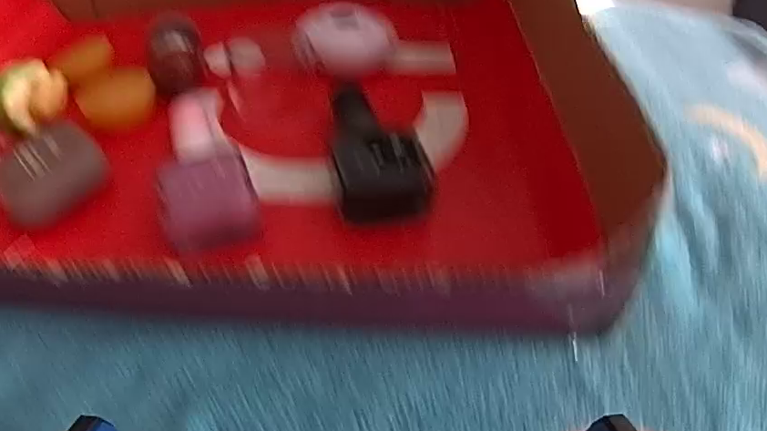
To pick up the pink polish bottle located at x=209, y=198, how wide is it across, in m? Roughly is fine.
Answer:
0.03 m.
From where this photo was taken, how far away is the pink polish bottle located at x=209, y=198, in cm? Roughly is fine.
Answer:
18 cm.
